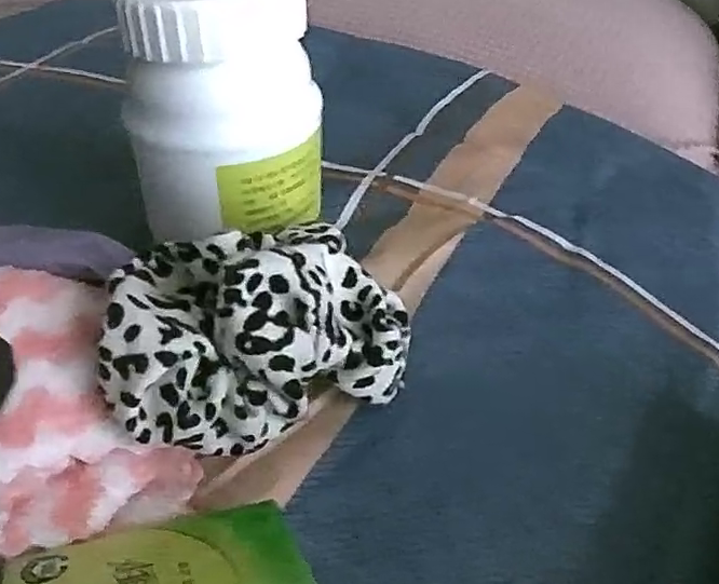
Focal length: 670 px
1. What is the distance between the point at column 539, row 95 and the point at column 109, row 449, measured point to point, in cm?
29.3 cm.
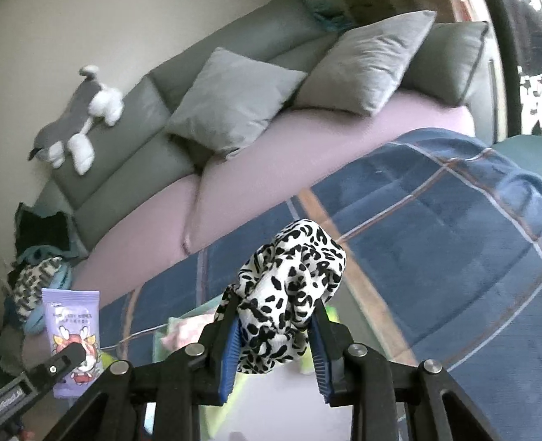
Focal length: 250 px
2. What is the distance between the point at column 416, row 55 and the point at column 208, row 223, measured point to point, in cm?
69.2 cm.
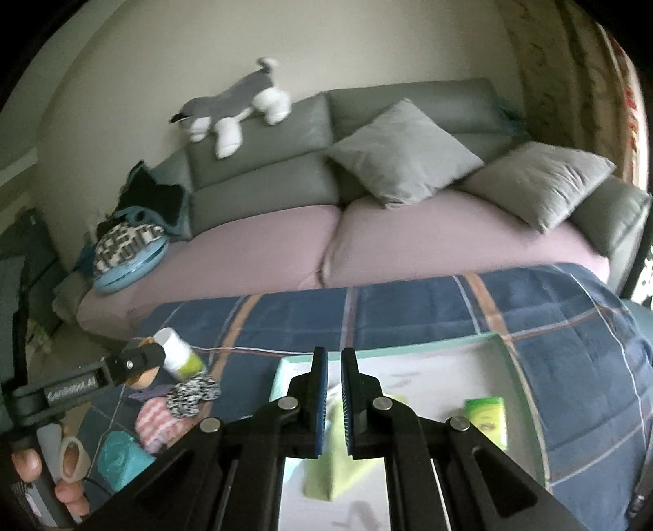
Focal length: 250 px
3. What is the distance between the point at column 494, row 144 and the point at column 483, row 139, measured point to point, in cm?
5.0 cm.
